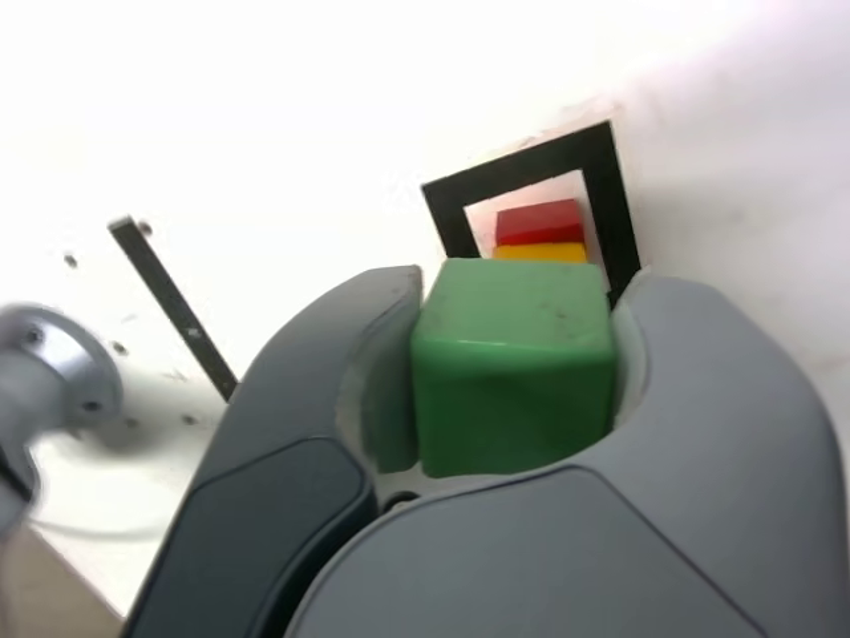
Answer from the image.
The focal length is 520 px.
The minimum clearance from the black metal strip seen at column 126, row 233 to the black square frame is 172 mm.
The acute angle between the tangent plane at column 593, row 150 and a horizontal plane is 1 degree.
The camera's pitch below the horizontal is 60 degrees.
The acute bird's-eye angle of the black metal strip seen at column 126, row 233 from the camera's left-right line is 68 degrees.
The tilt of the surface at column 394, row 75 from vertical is 90 degrees.
